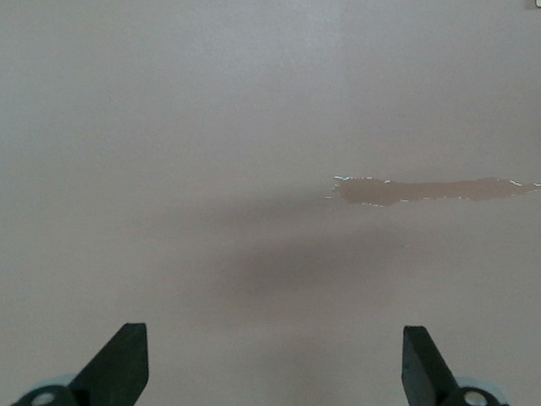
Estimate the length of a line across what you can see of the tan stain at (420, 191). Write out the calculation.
Real size ≈ 26.8 cm
Edge pixels: (334, 191), (529, 192)
Size in the image = √((529 − 334)² + (192 − 191)²) = 195 px
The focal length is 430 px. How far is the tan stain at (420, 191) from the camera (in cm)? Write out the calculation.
Depth = focal length × real size / size in the image = 430 × 26.8 / 195 = 59.1 cm
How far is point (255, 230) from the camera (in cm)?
60.5
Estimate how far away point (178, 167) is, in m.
0.589
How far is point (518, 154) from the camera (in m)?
0.584
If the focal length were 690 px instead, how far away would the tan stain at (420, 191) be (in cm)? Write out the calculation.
Depth = focal length × real size / size in the image = 690 × 26.8 / 195 = 94.8 cm
